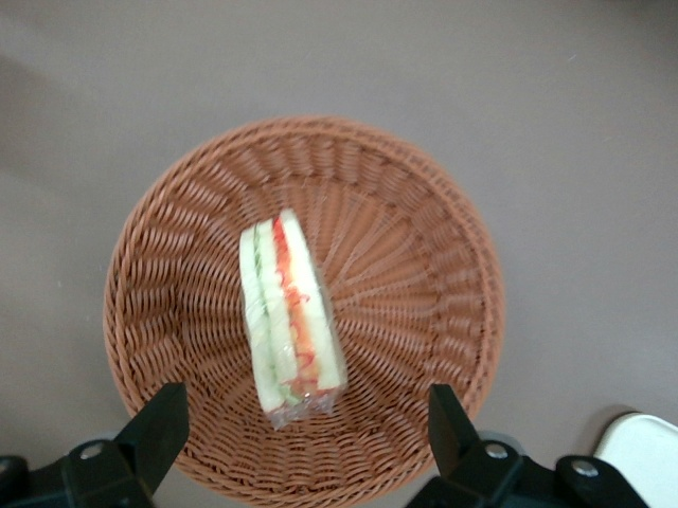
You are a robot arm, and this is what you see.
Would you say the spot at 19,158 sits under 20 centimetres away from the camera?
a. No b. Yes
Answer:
a
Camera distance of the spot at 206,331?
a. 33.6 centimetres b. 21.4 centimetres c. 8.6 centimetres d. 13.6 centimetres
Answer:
a
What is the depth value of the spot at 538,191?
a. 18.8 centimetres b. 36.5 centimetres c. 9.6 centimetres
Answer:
b
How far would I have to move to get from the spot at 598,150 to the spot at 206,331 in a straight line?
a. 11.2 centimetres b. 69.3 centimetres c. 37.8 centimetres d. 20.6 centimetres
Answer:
c
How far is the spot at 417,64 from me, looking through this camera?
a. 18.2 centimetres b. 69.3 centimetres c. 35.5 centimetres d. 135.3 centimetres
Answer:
c
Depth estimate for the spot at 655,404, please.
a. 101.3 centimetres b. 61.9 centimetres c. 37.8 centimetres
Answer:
c
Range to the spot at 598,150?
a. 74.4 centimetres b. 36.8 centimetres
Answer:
b
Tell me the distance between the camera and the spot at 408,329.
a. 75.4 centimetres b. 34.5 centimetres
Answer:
b
